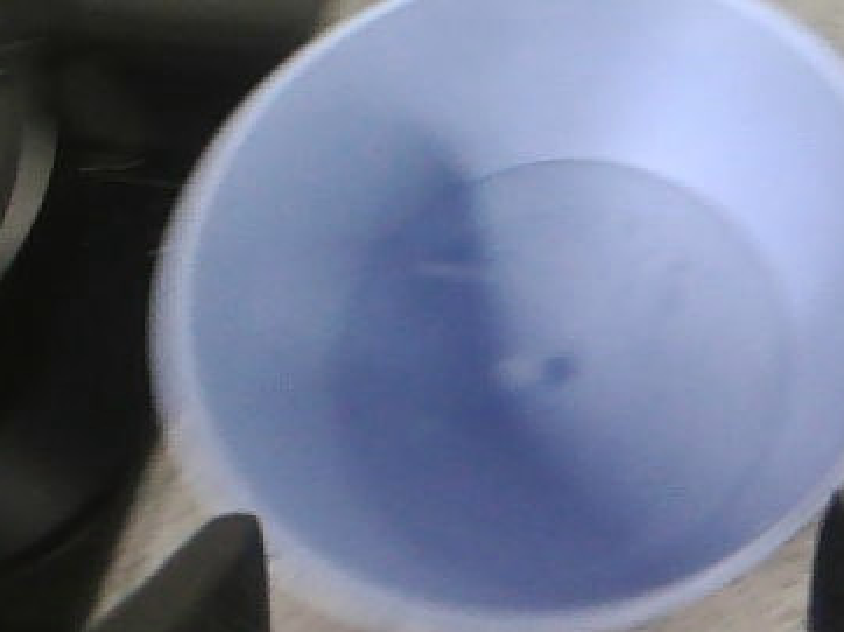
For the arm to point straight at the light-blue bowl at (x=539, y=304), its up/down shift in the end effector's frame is 0.037 meters down.
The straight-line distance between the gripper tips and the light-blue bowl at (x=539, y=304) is 0.171 meters.
